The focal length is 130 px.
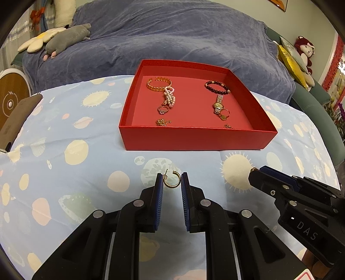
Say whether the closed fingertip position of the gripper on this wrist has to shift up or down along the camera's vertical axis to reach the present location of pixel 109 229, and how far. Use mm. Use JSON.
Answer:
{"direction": "down", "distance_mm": 17}

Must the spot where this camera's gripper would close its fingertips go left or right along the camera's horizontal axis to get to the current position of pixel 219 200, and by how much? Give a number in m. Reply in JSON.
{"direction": "right", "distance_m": 0.060}

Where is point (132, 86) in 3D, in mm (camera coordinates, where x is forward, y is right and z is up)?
(200, -69, 98)

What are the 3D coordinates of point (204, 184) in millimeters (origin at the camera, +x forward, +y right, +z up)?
(167, 41, -52)

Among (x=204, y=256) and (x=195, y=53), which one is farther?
(x=195, y=53)

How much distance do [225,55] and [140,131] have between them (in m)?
0.801

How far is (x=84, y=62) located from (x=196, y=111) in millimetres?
767

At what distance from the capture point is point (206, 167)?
18.2 centimetres

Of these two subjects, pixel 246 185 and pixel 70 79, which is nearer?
pixel 246 185

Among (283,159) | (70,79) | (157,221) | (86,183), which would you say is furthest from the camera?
(70,79)

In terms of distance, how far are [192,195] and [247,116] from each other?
0.800 ft

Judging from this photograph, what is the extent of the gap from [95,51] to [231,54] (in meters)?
0.847

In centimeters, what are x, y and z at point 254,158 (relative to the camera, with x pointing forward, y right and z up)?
(20.2, 14.1, -2.4)

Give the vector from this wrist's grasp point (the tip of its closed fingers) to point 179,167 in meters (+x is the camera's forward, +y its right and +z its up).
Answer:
(0.047, 0.009, 0.004)

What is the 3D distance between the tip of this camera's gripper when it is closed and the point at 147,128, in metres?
0.064

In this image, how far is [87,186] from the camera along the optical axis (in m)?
0.141

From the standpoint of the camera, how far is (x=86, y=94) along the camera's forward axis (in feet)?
0.820

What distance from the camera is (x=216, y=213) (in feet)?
0.222

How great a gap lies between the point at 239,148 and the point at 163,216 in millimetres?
156

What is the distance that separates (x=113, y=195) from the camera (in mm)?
142

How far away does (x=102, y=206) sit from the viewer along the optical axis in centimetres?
13.1

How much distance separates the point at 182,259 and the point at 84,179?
15.6cm

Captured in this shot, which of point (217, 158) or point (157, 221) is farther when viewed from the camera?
point (217, 158)

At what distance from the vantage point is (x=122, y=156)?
0.175m

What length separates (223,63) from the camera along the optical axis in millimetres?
646

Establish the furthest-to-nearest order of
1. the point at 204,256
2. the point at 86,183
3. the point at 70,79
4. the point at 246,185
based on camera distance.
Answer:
1. the point at 70,79
2. the point at 246,185
3. the point at 86,183
4. the point at 204,256

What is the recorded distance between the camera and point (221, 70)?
313 millimetres
